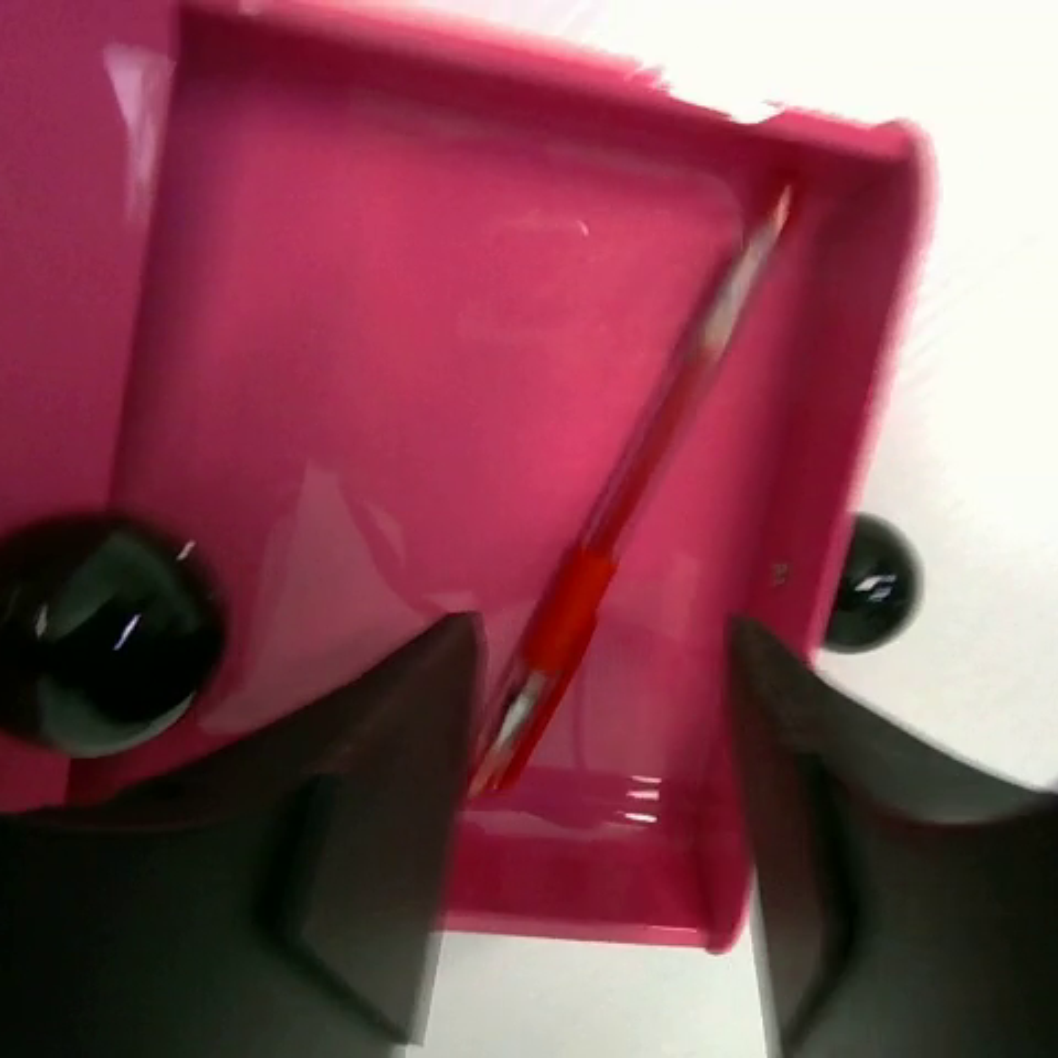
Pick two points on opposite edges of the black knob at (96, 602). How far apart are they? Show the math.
Actual size ≈ 2.8 cm
Edge pixels: (36, 741), (132, 521)
Size in the image = √((132 - 36)² + (741 - 521)²) = 240 px
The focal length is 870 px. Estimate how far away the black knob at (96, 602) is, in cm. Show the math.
Depth = focal length · actual size / size in the image = 870 · 2.8 / 240 = 10.2 cm
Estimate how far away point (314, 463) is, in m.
0.18
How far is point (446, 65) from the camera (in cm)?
13.8
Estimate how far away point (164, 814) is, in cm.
6.8
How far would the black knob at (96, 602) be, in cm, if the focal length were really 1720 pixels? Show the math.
Depth = focal length · actual size / size in the image = 1720 · 2.8 / 240 = 20.1 cm
